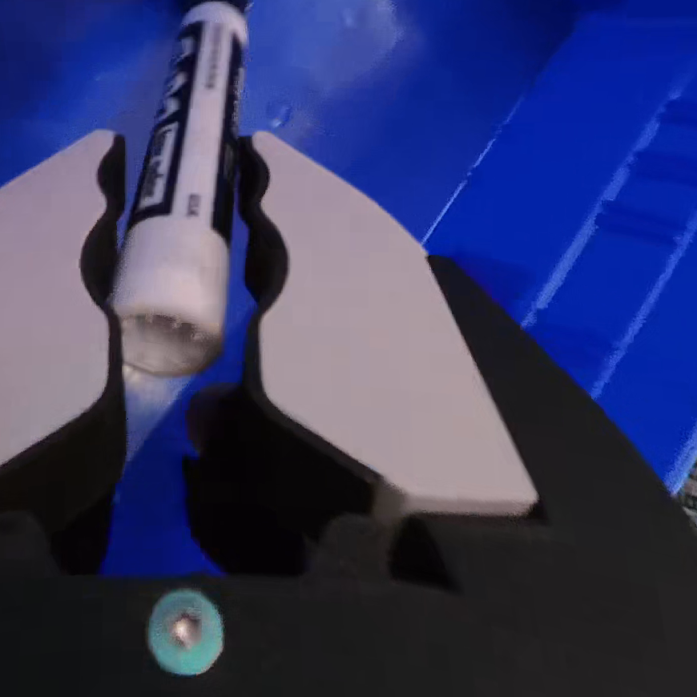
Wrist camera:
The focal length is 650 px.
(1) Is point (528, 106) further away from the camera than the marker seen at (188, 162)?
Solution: Yes
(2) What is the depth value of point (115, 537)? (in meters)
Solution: Around 0.218m
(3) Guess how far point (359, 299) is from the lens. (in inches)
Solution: Around 3.6in
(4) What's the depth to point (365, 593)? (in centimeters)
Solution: Around 6.1cm
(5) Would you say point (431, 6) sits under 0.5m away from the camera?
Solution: Yes
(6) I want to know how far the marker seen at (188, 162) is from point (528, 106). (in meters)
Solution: Around 0.205m
